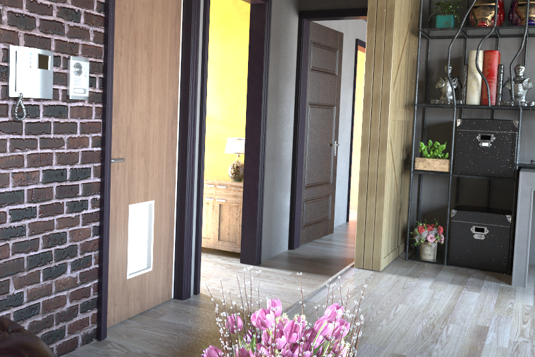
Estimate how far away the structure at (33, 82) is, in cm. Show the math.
Edge pixels: (23, 46), (22, 120)
True size ≈ 37.8 cm
Size in pixels = √((23 − 22)² + (120 − 46)²) = 74 px
Focal length ≈ 580 px
Distance from the camera = focal length × true size / size in pixels = 580 × 37.8 / 74 = 296.3 cm
